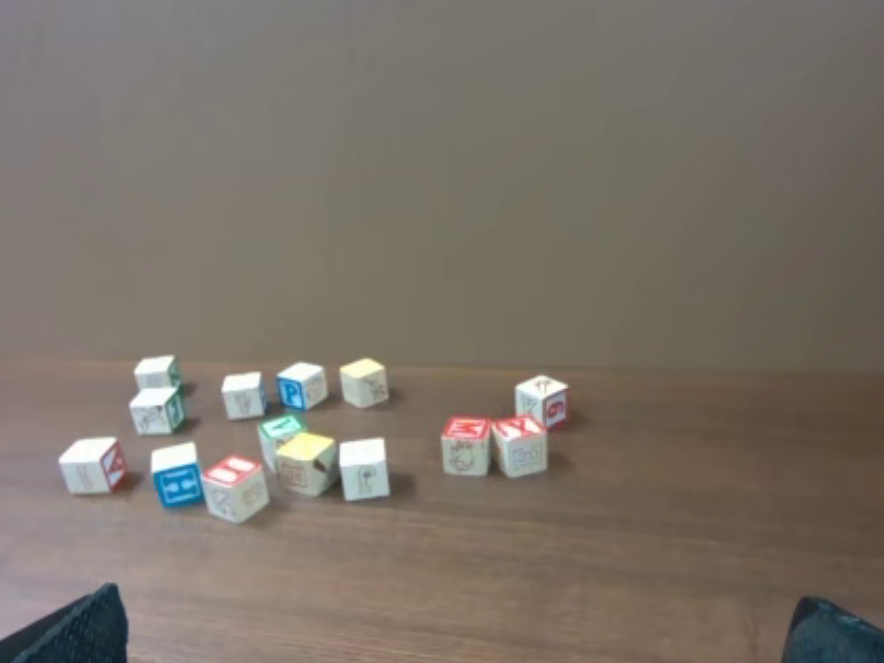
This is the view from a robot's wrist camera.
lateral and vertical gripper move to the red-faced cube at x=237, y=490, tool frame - left: 0.142 m, down: 0.176 m
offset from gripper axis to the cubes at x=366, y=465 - left: 0.061 m, down: 0.168 m
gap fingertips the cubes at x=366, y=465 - 0.361 m
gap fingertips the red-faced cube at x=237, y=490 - 0.372 m
